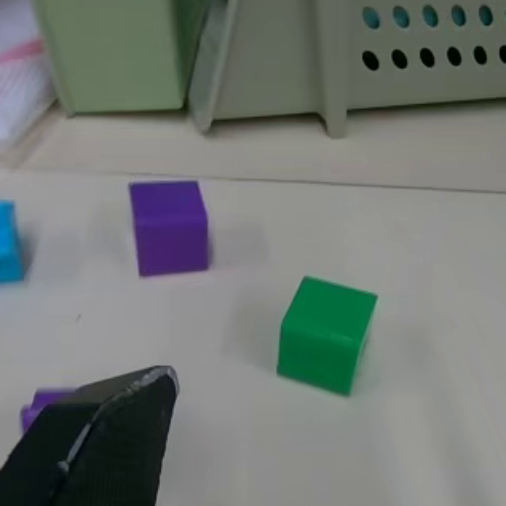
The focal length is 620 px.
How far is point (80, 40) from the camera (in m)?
0.31
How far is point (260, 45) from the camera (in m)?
0.32
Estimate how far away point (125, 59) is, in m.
0.32
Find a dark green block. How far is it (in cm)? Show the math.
Position in the image: (328, 336)
Opposite edges: (308, 384), (337, 284)
Apparent size = √((337 − 308)² + (384 − 284)²) = 104 px
Actual size ≈ 3.7 cm
Distance = focal length × actual size ÷ apparent size = 620 × 3.7 ÷ 104 = 22.1 cm
